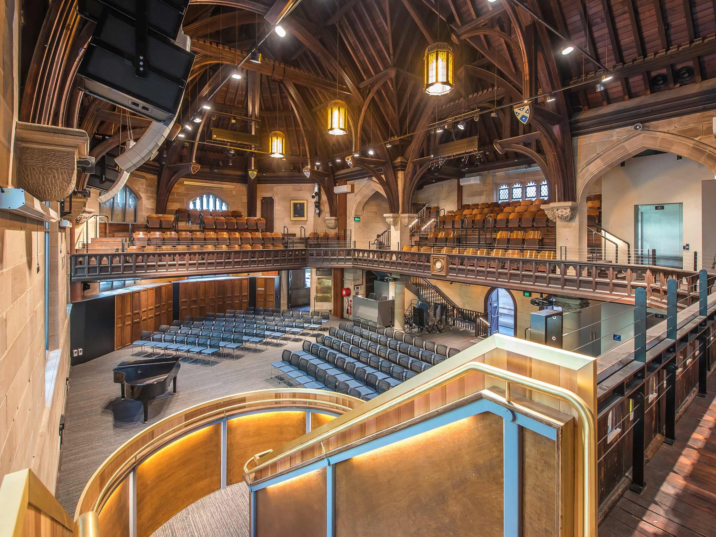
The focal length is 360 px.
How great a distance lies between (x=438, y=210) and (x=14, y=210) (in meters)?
16.8

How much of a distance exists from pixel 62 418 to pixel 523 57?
12.6 metres

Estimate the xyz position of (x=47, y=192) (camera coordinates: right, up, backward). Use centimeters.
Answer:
(-217, 54, -260)

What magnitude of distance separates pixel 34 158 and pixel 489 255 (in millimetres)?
10412

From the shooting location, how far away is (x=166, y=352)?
12.3 metres

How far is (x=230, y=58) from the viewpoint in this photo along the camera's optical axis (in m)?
11.3

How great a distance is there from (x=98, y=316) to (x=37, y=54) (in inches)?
430

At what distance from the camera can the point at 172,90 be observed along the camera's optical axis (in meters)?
3.48

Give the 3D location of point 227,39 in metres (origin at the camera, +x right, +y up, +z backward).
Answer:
(-4.62, 8.18, -12.95)

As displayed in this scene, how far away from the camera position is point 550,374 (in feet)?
4.35

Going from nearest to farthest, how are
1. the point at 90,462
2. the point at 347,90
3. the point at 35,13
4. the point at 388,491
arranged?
the point at 388,491 < the point at 35,13 < the point at 90,462 < the point at 347,90

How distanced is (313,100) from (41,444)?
15.3m

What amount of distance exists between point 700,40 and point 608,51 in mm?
1754

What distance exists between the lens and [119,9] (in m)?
3.16

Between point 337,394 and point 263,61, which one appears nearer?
point 337,394

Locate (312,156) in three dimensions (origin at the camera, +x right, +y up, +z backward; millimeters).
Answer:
(-2149, 5360, -17226)

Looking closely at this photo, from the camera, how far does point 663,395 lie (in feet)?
8.54

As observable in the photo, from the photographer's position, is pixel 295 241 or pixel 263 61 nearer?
pixel 263 61

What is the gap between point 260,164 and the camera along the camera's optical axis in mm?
19668

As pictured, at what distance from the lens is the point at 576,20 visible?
8439 millimetres

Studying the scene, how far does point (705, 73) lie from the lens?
7951 mm

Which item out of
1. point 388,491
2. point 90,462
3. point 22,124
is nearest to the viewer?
point 388,491

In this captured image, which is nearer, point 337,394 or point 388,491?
point 388,491
